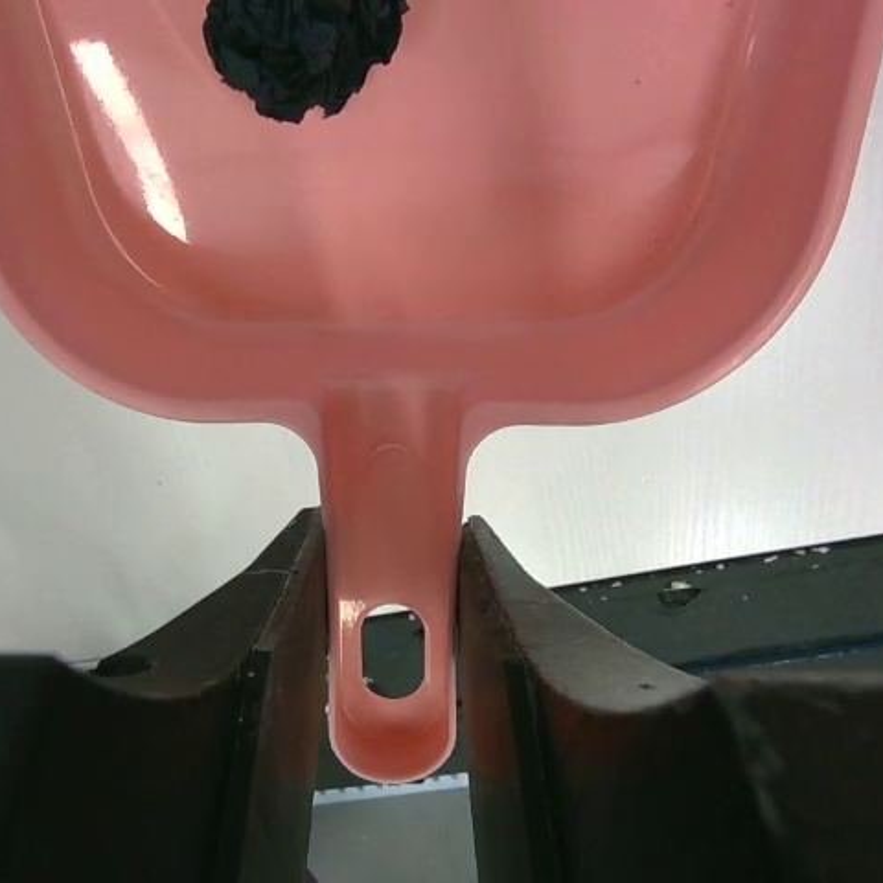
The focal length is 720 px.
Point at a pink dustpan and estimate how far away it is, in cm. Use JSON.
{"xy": [567, 210], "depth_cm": 13.4}
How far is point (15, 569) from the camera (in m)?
0.349
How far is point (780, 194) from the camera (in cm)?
11.5
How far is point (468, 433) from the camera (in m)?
0.125
